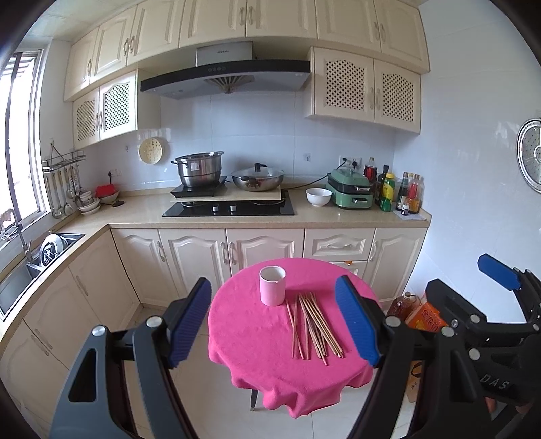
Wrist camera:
Q1. Determine the physical width of the empty-looking pink cup. Give it in centimetres. Reply in plain English.
A1. Width-wise, the empty-looking pink cup comes in at 7.6 cm.

Q2. how far away is the empty-looking pink cup from the camera in this shot
Give it in centimetres. Reply in plain English.
A2. The empty-looking pink cup sits 58.6 cm from the camera.

Q3. At what distance from the camera does the pink-clothed desk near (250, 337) appear in centimetres? Reply in plain English.
A3. The pink-clothed desk has a depth from the camera of 51.3 cm.

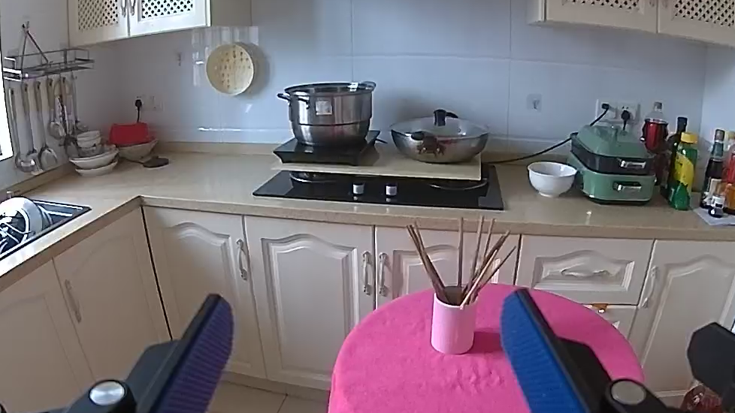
Q4. how far away is the steel pot from the camera in this shot
Give it in centimetres. Reply in plain English.
A4. The steel pot sits 140.0 cm from the camera.

Q5. At what distance from the camera does the wall rack appear in centimetres? Reply in plain English.
A5. The wall rack has a depth from the camera of 148.3 cm.

